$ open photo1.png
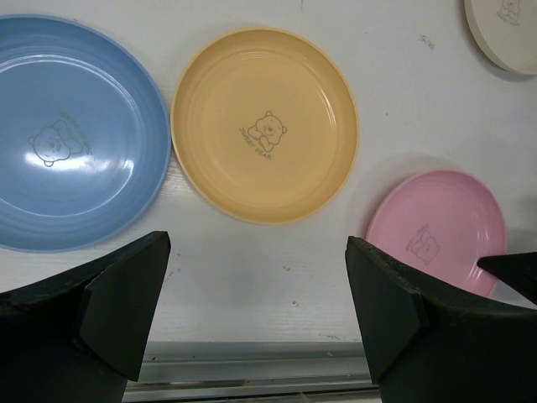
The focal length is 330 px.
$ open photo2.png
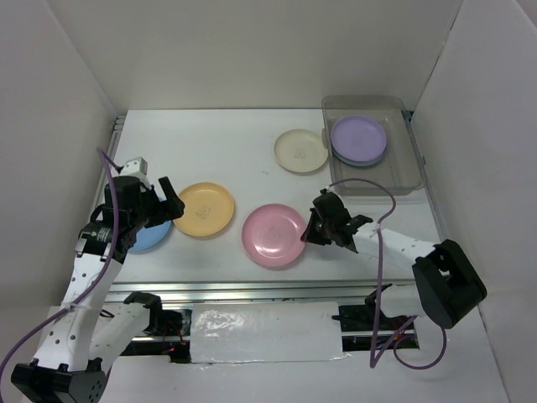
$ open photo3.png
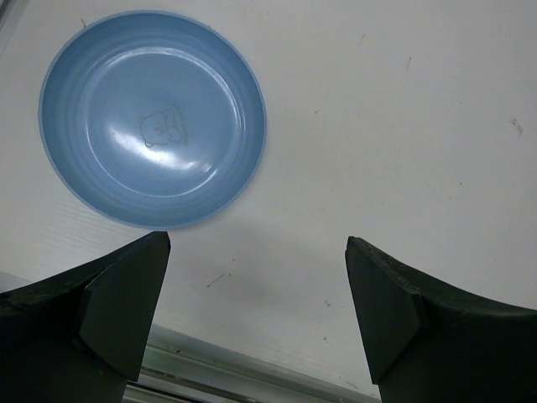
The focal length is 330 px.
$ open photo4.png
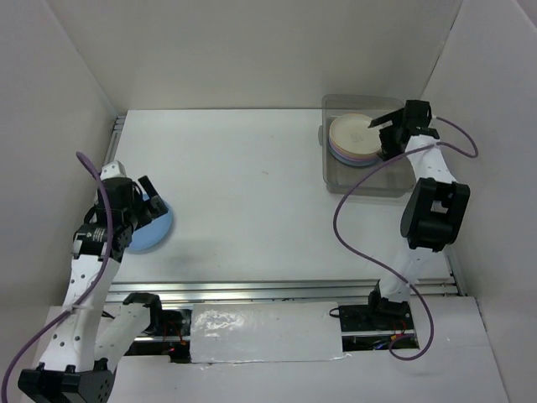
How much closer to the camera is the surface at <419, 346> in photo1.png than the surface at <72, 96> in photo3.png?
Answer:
21.6cm
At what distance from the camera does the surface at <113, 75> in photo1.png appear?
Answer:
~30.1cm
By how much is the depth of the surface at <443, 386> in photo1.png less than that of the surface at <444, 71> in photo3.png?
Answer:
32.5cm
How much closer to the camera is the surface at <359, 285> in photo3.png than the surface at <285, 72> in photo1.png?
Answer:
22.8cm
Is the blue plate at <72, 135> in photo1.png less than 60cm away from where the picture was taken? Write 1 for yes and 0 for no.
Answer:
1
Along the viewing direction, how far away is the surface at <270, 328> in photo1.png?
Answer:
~36.1cm
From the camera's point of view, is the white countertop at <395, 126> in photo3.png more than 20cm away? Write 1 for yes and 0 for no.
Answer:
1
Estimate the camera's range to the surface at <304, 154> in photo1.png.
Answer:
~36.3cm
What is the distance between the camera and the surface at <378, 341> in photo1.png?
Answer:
~10.4cm
